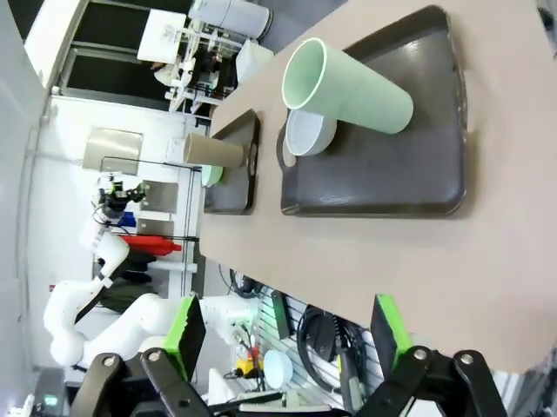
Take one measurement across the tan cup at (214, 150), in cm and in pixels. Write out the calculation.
Physical size: about 7.2 cm
Endpoints: (213, 165), (215, 139)
Size in the image = sqrt((215 - 213)^2 + (165 - 139)^2) = 26 px
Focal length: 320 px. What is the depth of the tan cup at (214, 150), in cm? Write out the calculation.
Distance from the camera = focal length * physical size / size in the image = 320 * 7.2 / 26 = 88.6 cm
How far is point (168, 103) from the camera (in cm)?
406.4
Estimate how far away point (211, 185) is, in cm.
103.1
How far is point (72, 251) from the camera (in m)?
3.479
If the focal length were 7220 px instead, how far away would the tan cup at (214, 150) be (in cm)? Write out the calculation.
Distance from the camera = focal length * physical size / size in the image = 7220 * 7.2 / 26 = 1999.4 cm
